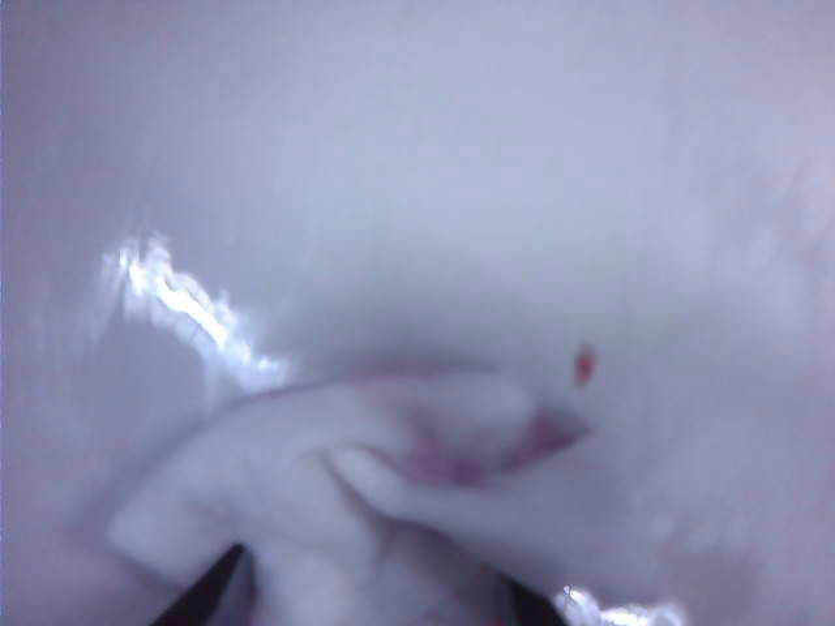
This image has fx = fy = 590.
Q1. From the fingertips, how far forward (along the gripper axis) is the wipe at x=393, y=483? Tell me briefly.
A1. 0.5 cm.

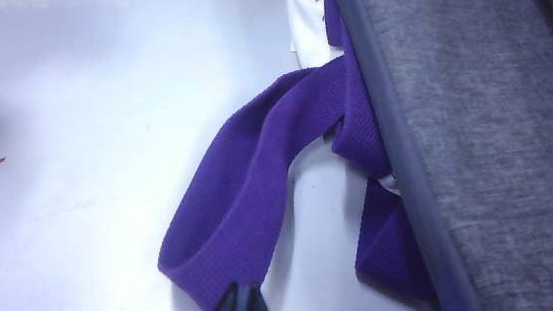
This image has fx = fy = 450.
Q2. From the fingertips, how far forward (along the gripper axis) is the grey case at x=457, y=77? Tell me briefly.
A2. 12.6 cm.

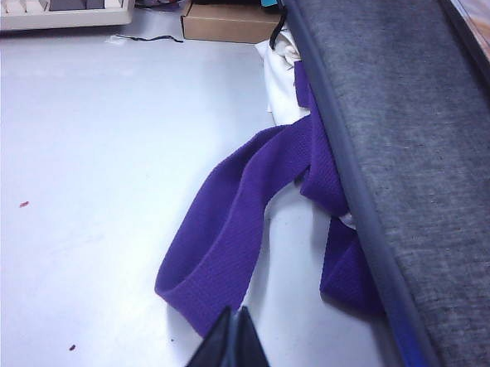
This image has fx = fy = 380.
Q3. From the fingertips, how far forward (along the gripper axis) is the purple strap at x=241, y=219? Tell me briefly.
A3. 10.8 cm.

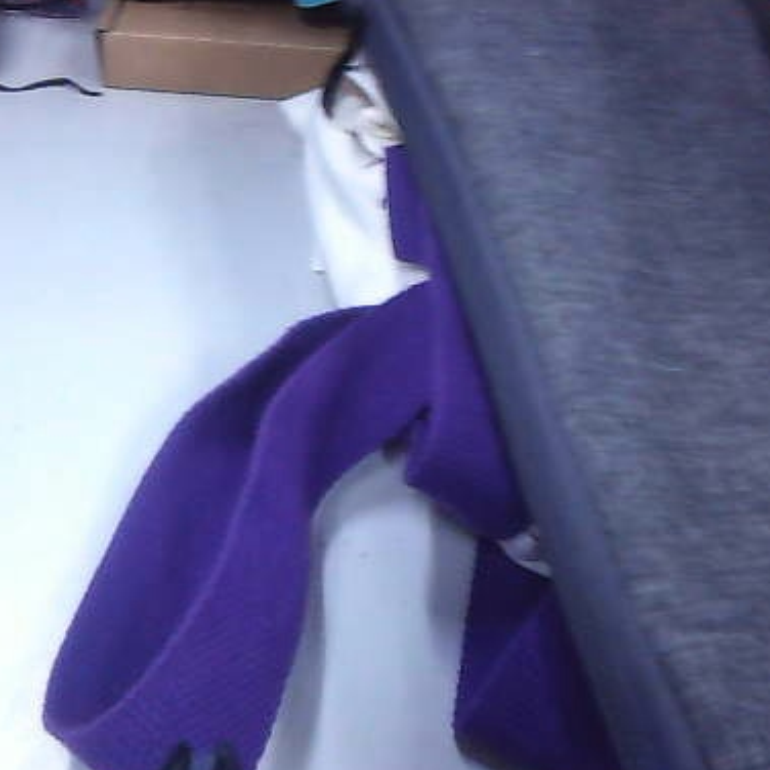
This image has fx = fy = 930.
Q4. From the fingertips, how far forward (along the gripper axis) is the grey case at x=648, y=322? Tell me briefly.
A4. 12.6 cm.

